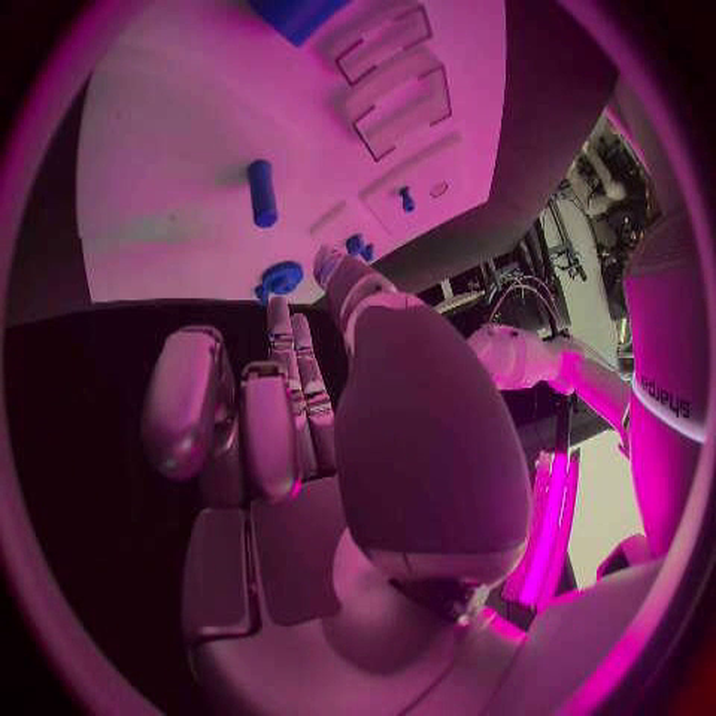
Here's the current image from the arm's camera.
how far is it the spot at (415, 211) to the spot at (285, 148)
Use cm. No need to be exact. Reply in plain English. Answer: Around 18 cm.
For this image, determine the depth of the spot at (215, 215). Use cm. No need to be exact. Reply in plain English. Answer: 13 cm or so.
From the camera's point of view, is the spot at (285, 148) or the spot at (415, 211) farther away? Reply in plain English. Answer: The spot at (415, 211) is further away.
